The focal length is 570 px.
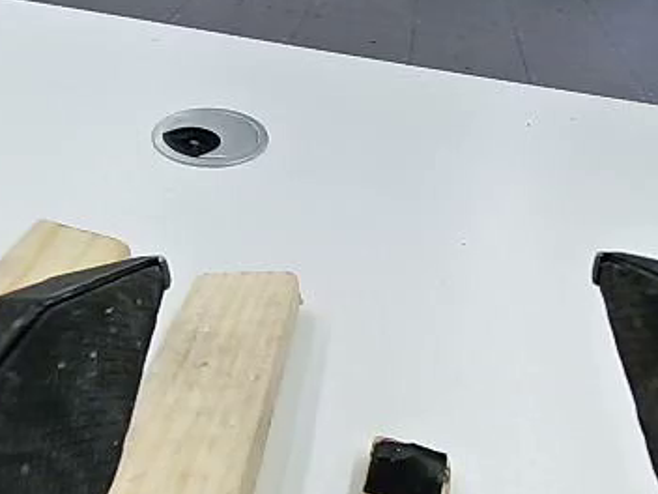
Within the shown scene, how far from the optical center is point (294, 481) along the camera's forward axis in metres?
0.172

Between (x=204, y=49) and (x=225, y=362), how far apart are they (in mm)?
267

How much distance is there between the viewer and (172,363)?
7.11 inches

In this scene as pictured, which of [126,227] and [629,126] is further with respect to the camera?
[629,126]

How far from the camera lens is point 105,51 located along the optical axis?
370mm

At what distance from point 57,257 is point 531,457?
0.172 meters

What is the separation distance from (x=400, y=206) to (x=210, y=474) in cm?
15.9

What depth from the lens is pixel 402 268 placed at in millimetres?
245

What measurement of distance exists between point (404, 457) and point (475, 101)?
261 millimetres

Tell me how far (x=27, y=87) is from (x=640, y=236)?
0.338m

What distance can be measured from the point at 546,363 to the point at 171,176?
0.191 metres

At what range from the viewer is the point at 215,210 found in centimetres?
26.6

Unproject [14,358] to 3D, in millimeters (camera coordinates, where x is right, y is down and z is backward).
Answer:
(-34, 12, -66)

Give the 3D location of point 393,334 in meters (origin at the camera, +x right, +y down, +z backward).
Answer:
(0.025, 0.033, -0.217)

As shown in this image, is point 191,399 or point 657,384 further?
point 191,399

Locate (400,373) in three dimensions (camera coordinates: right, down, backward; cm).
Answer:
(2.6, 4.5, -20.3)

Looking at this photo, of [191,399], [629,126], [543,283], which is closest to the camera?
[191,399]

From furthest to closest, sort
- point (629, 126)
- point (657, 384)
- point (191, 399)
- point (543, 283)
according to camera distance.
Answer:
point (629, 126), point (543, 283), point (191, 399), point (657, 384)

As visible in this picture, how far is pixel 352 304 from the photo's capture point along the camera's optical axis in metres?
0.228

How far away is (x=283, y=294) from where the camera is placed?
206 mm

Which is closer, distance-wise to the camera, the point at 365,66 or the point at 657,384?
the point at 657,384

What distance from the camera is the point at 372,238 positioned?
0.848ft

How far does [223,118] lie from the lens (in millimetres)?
325
